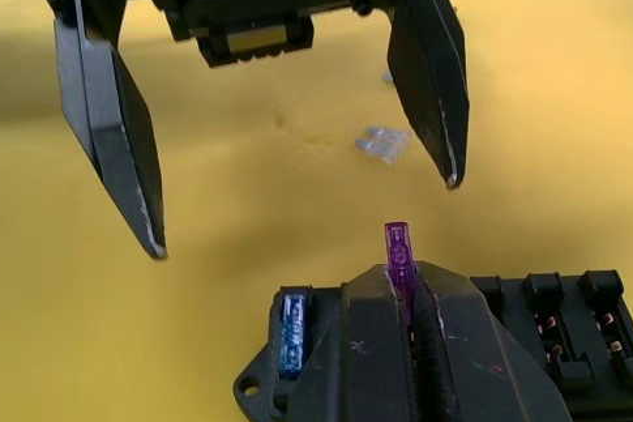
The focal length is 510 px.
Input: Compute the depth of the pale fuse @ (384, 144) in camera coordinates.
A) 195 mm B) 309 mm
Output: A
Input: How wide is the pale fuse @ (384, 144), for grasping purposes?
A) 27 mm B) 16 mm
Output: B
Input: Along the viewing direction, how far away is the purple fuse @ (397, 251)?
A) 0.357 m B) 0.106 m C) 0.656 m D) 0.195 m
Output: B
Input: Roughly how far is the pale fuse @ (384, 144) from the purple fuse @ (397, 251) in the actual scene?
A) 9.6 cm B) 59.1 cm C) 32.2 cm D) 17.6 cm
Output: A
